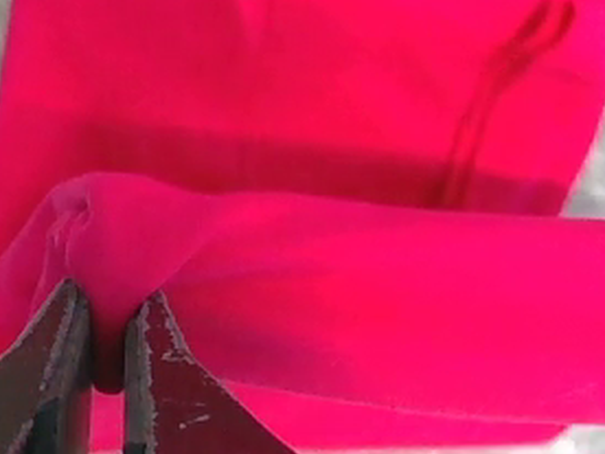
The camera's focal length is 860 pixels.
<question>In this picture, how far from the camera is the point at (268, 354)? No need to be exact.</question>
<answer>Close to 16 cm.</answer>
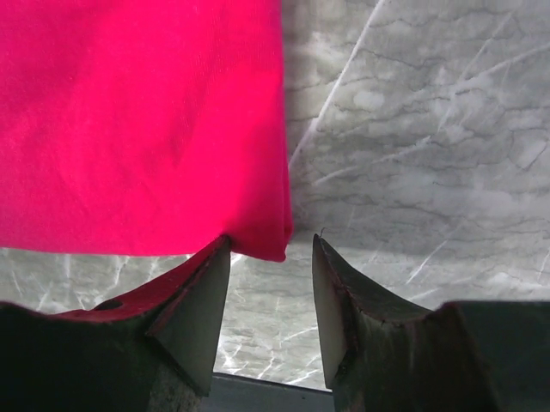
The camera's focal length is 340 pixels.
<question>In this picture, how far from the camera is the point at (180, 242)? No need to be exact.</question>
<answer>Close to 16 cm.</answer>
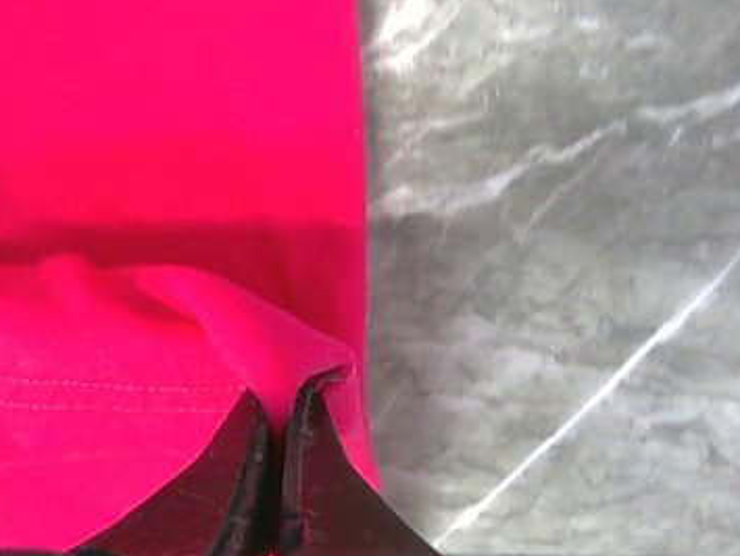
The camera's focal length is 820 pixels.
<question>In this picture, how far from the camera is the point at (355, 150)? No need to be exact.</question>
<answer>Close to 19 cm.</answer>
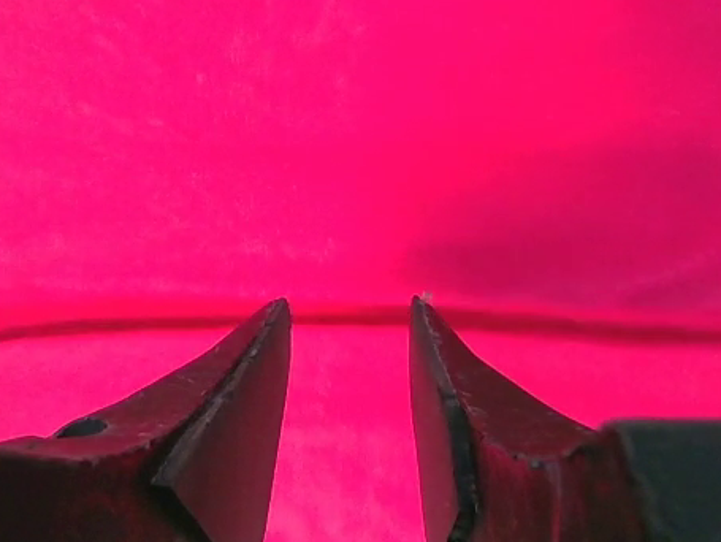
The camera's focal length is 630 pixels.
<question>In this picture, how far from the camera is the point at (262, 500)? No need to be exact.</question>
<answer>Close to 12 cm.</answer>
